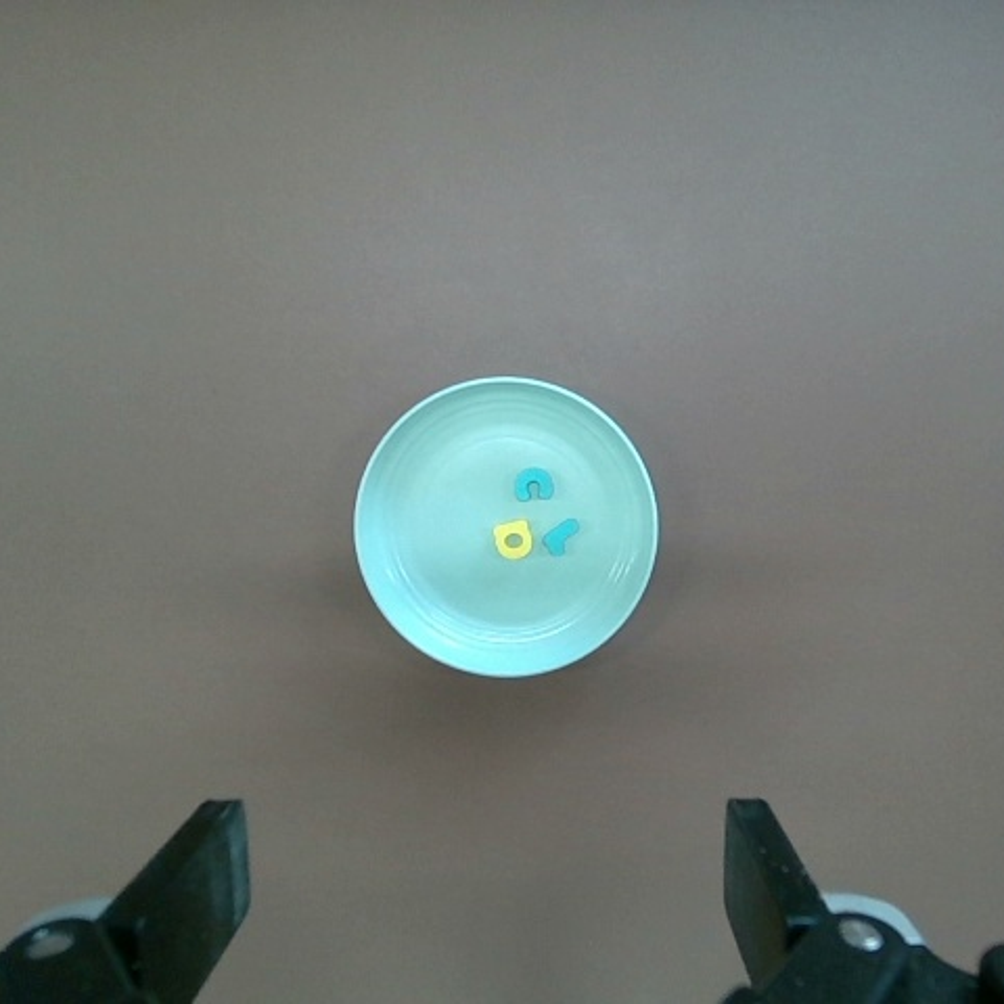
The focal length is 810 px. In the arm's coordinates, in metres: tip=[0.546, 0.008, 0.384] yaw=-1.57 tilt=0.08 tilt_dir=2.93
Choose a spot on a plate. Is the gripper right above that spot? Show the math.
Plate: at (507, 513)
Spot straight below the gripper: (535, 505)
Error right in the image ≈ -0.019 m
Error up in the image ≈ -0.005 m
Image right, in the arm's axes = (cos(yaw), sin(yaw)) = (cos(-1.57), sin(-1.57)) = (0.001, -1.000)
Image up, in the arm's axes = (-sin(yaw), cos(yaw)) = (1.000, 0.001)
Move = error right × image right + error up × image up = -0.019 × (0.001, -1.000) + (-0.005) × (1.000, 0.001) = (-0.005, 0.019) m
Target = tip + move = (0.546, 0.008) + (-0.005, 0.019) = (0.541, 0.027) m
Length of the move = √((-0.005)² + 0.019²) = 0.01965 m
Lined up (within 0.02 m)? 0.01965 < 0.02, so yes
